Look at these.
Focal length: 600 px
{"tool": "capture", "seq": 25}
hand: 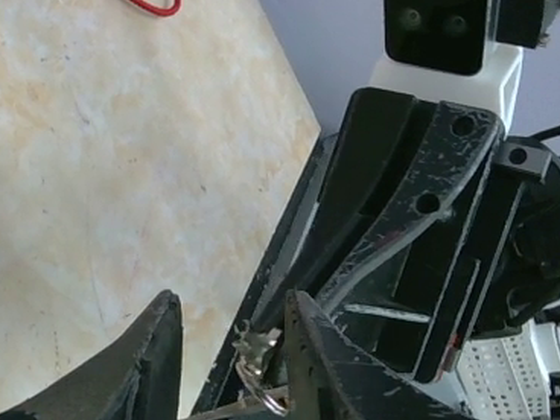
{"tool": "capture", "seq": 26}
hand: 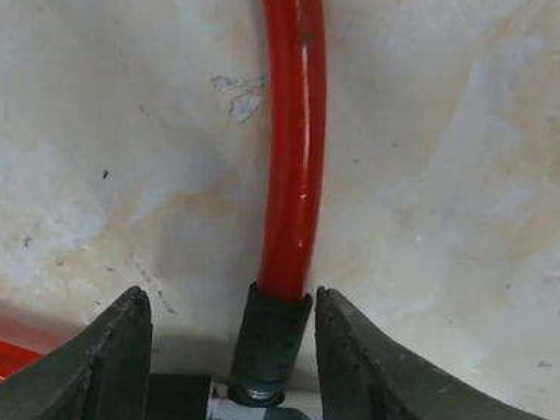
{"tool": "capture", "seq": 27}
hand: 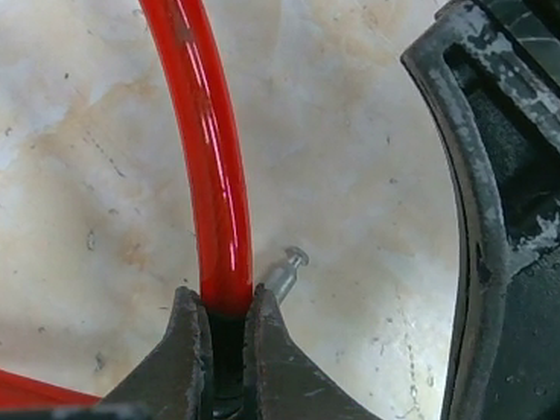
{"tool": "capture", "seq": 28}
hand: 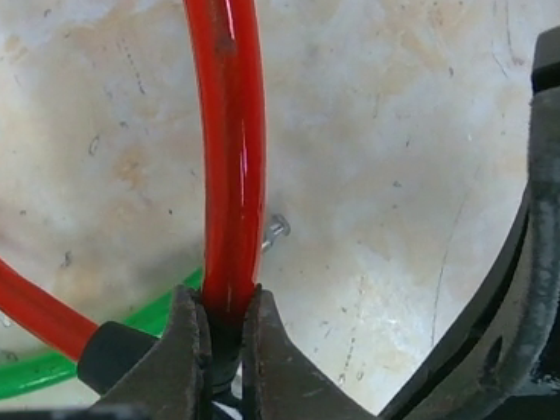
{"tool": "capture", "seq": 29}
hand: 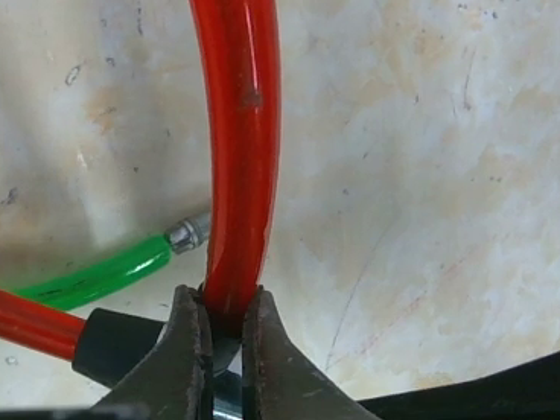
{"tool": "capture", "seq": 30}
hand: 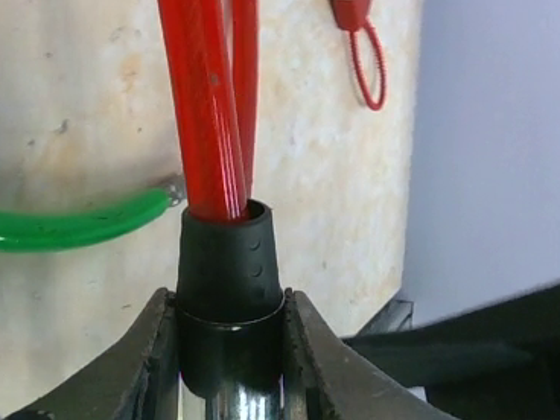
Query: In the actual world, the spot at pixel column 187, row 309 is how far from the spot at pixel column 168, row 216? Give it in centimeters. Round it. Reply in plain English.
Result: Going straight from the spot at pixel column 187, row 309 to the spot at pixel column 168, row 216 covers 13 centimetres.
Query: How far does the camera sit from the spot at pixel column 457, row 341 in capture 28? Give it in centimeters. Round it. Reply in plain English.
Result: Relative to the camera, the spot at pixel column 457, row 341 in capture 28 sits at a depth of 12 centimetres.
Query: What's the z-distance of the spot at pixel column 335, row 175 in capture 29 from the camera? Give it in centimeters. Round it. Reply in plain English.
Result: The camera sees the spot at pixel column 335, row 175 in capture 29 at a depth of 24 centimetres.
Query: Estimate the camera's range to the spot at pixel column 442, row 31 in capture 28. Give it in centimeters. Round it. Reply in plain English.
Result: The image puts the spot at pixel column 442, row 31 in capture 28 at a depth of 24 centimetres.
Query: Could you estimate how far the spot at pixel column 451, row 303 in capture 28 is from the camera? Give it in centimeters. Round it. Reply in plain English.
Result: The z-distance from the camera to the spot at pixel column 451, row 303 in capture 28 is 25 centimetres.
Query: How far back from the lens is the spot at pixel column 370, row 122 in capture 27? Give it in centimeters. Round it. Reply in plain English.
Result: The spot at pixel column 370, row 122 in capture 27 sits 24 centimetres from the camera.
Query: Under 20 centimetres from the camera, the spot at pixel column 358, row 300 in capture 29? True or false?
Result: false
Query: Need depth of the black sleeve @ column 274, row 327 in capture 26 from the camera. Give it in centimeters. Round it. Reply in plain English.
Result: The black sleeve @ column 274, row 327 in capture 26 lies at roughly 15 centimetres from the camera.
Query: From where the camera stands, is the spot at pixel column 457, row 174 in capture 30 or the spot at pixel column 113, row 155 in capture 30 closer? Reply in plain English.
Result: Comparing the spot at pixel column 457, row 174 in capture 30 with the spot at pixel column 113, row 155 in capture 30, the nearer to the camera is the spot at pixel column 113, row 155 in capture 30.
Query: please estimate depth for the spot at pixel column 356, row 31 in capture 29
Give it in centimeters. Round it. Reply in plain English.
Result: The distance from the camera to the spot at pixel column 356, row 31 in capture 29 is 23 centimetres.
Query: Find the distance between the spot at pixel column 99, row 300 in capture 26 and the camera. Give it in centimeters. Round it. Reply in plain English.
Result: The distance between the camera and the spot at pixel column 99, row 300 in capture 26 comes out to 16 centimetres.
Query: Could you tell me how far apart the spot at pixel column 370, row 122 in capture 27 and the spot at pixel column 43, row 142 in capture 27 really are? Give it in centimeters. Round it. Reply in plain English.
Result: The spot at pixel column 370, row 122 in capture 27 and the spot at pixel column 43, row 142 in capture 27 sit about 13 centimetres from each other.
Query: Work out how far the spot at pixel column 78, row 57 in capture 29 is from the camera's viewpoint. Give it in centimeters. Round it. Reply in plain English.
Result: The spot at pixel column 78, row 57 in capture 29 has a depth from the camera of 18 centimetres.
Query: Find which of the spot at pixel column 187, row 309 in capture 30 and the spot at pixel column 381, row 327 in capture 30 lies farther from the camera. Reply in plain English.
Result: Depth comparison of the spot at pixel column 187, row 309 in capture 30 and the spot at pixel column 381, row 327 in capture 30: the farther is the spot at pixel column 381, row 327 in capture 30.
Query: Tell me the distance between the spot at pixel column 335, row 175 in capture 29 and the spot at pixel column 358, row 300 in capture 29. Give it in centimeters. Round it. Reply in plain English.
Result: A string stretched from the spot at pixel column 335, row 175 in capture 29 to the spot at pixel column 358, row 300 in capture 29 would measure 6 centimetres.
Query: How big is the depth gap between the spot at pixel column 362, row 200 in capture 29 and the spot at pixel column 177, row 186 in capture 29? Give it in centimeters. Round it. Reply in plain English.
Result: Subtracting the depth of the spot at pixel column 177, row 186 in capture 29 from that of the spot at pixel column 362, row 200 in capture 29 gives 5 centimetres.
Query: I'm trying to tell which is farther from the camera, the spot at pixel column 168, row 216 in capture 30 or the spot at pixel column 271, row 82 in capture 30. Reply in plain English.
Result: When the spot at pixel column 168, row 216 in capture 30 and the spot at pixel column 271, row 82 in capture 30 are compared by camera distance, the farther is the spot at pixel column 271, row 82 in capture 30.
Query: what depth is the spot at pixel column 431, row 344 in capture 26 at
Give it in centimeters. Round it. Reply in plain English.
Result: From where the picture was taken, the spot at pixel column 431, row 344 in capture 26 is about 17 centimetres away.
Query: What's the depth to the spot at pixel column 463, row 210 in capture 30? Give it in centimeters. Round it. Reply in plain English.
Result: The spot at pixel column 463, row 210 in capture 30 sits 73 centimetres from the camera.
